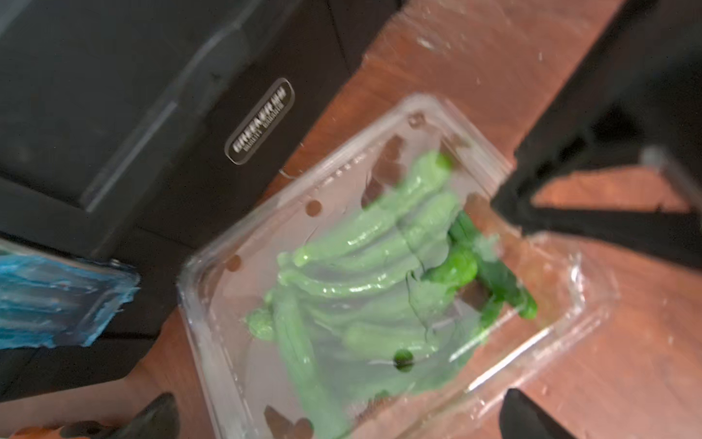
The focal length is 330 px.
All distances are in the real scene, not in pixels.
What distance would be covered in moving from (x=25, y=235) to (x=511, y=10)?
31.5 centimetres

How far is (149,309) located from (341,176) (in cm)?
15.0

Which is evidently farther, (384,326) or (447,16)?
(447,16)

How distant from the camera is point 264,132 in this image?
7.96 inches

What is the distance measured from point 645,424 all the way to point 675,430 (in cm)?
1.2

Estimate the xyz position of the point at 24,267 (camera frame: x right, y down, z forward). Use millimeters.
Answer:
(-131, 18, 128)

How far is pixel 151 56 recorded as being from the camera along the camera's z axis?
133mm

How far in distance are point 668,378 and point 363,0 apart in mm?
258

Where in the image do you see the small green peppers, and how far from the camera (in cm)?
[362,267], 21.1 cm

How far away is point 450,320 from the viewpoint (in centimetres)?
19.3

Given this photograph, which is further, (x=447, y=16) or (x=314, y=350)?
(x=447, y=16)

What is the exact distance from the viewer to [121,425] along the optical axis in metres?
0.231

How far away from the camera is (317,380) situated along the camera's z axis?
205 millimetres

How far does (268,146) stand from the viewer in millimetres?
213

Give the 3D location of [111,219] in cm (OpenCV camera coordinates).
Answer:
(-10.9, 0.0, 14.6)

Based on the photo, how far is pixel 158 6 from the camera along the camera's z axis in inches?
4.99

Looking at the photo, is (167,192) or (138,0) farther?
(167,192)

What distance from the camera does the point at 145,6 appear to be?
12.3 cm
